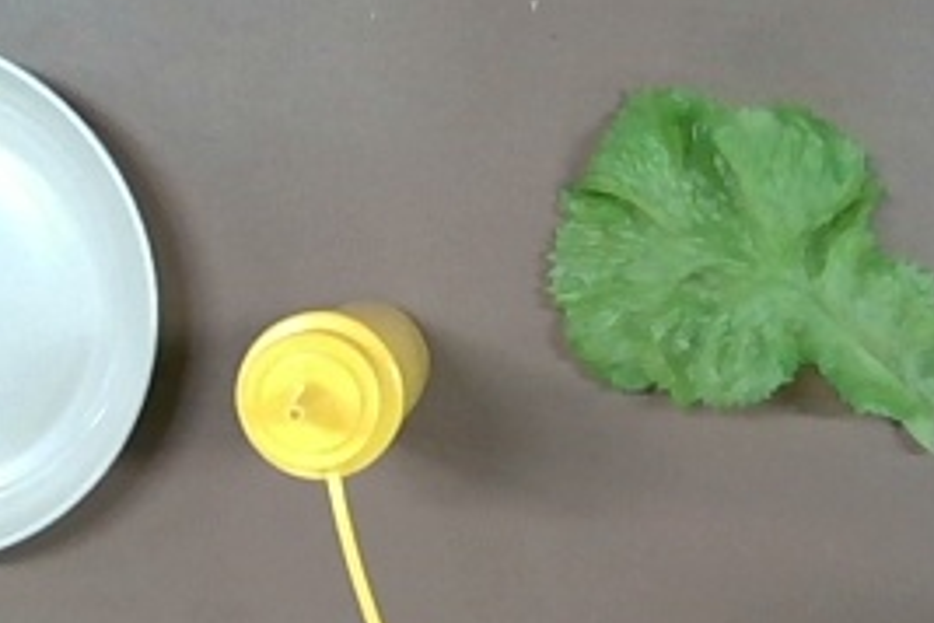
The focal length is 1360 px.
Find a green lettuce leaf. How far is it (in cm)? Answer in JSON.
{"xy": [718, 264], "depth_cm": 49.8}
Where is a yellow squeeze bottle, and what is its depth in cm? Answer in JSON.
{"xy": [330, 383], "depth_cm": 37.1}
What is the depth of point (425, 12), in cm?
49.6
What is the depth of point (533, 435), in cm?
52.3
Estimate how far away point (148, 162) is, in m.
0.512
